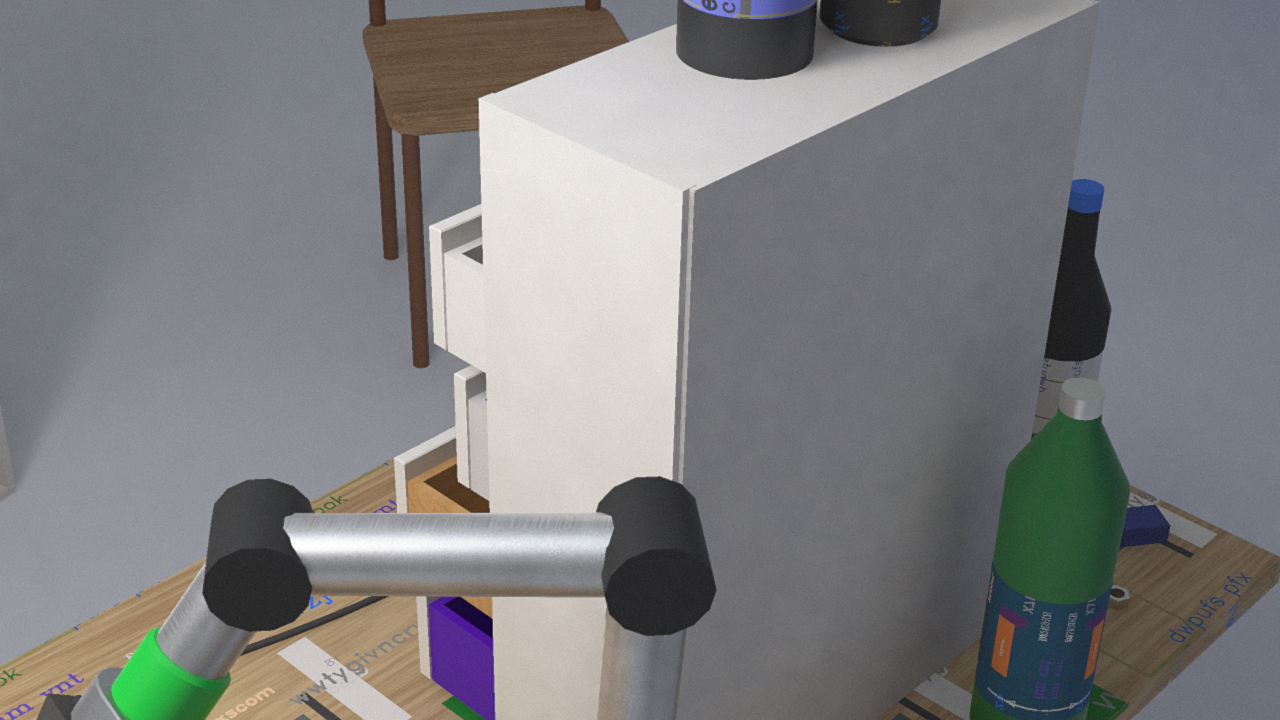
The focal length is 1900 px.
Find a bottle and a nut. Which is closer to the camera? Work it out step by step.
Bottle: at (1052, 567), depth ≈ 134.9 cm
Nut: at (1118, 598), depth ≈ 159.9 cm
Comparison: 134.9 < 159.9
Closer: bottle
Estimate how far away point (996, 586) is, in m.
1.397
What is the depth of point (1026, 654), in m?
1.396
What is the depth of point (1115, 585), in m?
1.614
